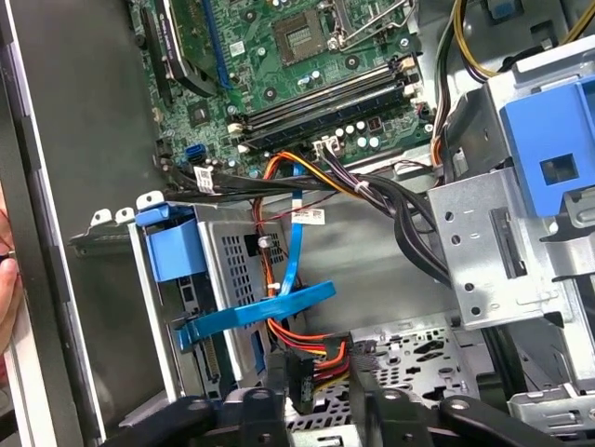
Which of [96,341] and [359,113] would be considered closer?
[96,341]

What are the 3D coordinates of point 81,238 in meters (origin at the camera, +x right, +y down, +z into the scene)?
(-0.129, 0.006, 0.220)

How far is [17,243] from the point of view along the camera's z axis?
204 millimetres

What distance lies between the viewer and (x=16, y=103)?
20.9cm

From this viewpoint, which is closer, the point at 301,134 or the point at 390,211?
the point at 390,211

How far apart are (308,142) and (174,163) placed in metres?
0.138

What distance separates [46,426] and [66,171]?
1.190ft

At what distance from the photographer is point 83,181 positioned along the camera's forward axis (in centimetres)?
25.5

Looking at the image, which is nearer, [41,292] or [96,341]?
[41,292]

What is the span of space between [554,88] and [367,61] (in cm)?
19.1

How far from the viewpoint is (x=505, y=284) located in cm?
14.8

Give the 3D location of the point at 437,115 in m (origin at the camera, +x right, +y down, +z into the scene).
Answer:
(0.110, -0.088, 0.284)

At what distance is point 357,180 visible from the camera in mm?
253

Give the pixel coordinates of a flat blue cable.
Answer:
(265, 312)

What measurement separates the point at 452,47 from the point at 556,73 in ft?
0.561

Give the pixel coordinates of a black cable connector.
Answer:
[302,372]

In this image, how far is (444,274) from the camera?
0.187 metres

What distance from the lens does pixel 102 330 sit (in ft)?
0.785

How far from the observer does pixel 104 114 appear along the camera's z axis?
298mm
